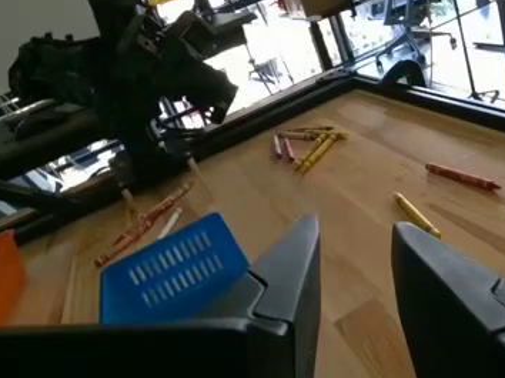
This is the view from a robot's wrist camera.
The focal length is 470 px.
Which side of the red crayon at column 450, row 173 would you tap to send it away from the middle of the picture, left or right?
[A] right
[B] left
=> B
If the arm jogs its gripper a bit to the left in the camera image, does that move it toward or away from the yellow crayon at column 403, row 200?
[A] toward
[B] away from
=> B
